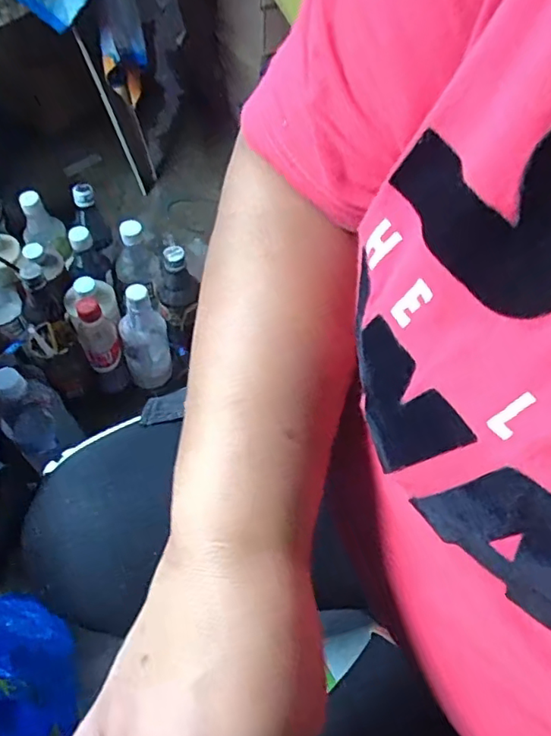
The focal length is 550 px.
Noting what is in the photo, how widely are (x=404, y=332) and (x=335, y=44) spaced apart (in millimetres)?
106

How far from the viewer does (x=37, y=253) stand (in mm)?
816

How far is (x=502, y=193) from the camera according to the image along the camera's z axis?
143 millimetres

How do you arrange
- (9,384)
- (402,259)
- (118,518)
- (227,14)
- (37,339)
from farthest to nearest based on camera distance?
(227,14), (37,339), (9,384), (118,518), (402,259)

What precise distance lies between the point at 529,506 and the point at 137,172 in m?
1.11

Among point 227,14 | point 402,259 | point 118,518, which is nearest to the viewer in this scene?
point 402,259

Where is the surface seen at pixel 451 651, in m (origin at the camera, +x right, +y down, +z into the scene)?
(0.074, 0.120, 0.227)

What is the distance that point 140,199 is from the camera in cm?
113.0

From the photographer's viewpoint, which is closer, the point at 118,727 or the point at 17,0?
the point at 118,727

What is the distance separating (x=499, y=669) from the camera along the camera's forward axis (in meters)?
0.20

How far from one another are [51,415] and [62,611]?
12.54 inches

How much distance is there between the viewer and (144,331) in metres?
0.78

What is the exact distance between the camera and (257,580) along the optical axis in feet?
0.62

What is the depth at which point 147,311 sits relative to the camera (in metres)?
0.76

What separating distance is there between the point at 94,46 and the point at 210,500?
0.93 meters

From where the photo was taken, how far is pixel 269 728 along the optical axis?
16.9cm

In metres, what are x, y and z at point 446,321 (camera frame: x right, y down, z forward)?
(0.046, -0.012, 0.156)

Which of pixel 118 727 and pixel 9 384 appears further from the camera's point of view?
pixel 9 384

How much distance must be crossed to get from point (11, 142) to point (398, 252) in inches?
43.50

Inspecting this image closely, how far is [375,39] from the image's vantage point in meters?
0.19

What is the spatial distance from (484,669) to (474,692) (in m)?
0.02

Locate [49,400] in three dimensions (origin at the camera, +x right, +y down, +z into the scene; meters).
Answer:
(-0.262, 0.039, 0.622)
